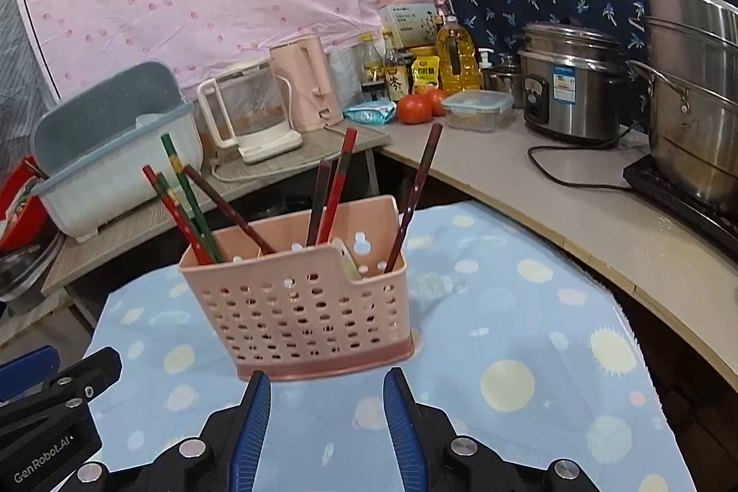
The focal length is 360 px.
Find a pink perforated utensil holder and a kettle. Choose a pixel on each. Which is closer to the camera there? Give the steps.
Pink perforated utensil holder: pixel (288, 312), depth ≈ 30.0 cm
Kettle: pixel (300, 62), depth ≈ 71.4 cm
Comparison: 30.0 < 71.4
Closer to the camera: pink perforated utensil holder
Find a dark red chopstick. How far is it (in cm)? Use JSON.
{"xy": [437, 129], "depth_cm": 26.3}
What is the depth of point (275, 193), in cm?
84.5
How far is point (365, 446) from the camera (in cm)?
28.2
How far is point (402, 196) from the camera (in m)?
0.910
